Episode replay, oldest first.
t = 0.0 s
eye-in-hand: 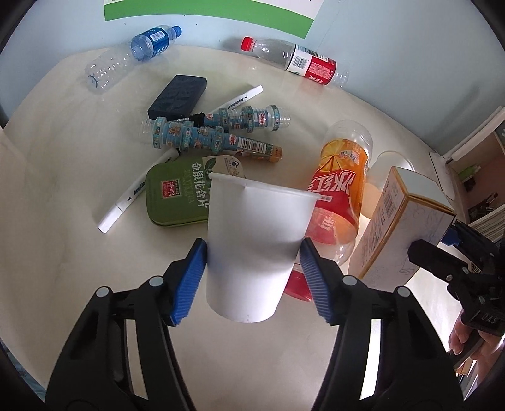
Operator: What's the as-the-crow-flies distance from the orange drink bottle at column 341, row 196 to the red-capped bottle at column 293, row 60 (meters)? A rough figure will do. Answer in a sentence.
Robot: A straight line from the orange drink bottle at column 341, row 196 to the red-capped bottle at column 293, row 60 would be 0.29 meters long.
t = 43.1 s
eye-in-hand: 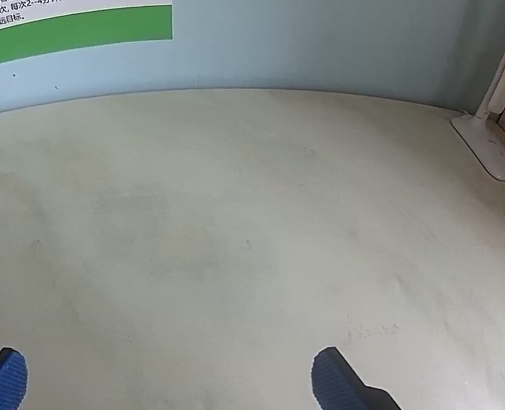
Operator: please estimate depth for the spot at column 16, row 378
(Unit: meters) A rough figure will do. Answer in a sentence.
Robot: From where the picture was taken, the spot at column 16, row 378 is about 0.08 meters away.
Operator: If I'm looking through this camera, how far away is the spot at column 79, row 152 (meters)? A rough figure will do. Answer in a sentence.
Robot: In camera coordinates, the spot at column 79, row 152 has a depth of 0.35 meters.
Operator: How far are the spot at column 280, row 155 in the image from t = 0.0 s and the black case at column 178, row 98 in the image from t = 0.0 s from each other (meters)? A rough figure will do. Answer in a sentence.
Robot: From the spot at column 280, row 155 in the image from t = 0.0 s to the black case at column 178, row 98 in the image from t = 0.0 s it is 0.15 meters.
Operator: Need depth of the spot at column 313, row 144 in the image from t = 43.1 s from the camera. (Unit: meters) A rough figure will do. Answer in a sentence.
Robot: The spot at column 313, row 144 in the image from t = 43.1 s is at a depth of 0.41 meters.
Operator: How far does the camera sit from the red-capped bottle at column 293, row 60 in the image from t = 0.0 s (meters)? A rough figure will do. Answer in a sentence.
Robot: The camera sees the red-capped bottle at column 293, row 60 in the image from t = 0.0 s at a depth of 0.29 meters.
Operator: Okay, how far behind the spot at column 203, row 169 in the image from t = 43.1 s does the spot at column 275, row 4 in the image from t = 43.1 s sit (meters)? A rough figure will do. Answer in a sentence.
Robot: The range offset of the spot at column 275, row 4 in the image from t = 43.1 s beyond the spot at column 203, row 169 in the image from t = 43.1 s is 0.08 meters.
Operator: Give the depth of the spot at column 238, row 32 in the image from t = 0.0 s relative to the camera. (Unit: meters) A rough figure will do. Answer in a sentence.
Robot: Measured from the camera, the spot at column 238, row 32 in the image from t = 0.0 s is 0.29 meters away.
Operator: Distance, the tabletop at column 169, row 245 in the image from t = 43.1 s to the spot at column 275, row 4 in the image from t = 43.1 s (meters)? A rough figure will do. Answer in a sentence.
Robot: The 3D distance between the tabletop at column 169, row 245 in the image from t = 43.1 s and the spot at column 275, row 4 in the image from t = 43.1 s comes to 0.35 meters.
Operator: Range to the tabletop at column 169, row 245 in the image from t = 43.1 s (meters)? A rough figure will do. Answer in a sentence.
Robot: In camera coordinates, the tabletop at column 169, row 245 in the image from t = 43.1 s has a depth of 0.28 meters.
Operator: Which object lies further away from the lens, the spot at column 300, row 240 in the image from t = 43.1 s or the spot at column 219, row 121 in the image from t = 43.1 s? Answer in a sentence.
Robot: Out of the spot at column 300, row 240 in the image from t = 43.1 s and the spot at column 219, row 121 in the image from t = 43.1 s, the one further from the camera is the spot at column 219, row 121 in the image from t = 43.1 s.
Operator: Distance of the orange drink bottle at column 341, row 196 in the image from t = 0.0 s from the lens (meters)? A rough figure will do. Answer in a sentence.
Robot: The estimated depth of the orange drink bottle at column 341, row 196 in the image from t = 0.0 s from the camera is 0.15 meters.
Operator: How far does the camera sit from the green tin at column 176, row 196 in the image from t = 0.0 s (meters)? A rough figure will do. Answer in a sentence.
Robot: The distance between the lens and the green tin at column 176, row 196 in the image from t = 0.0 s is 0.16 meters.
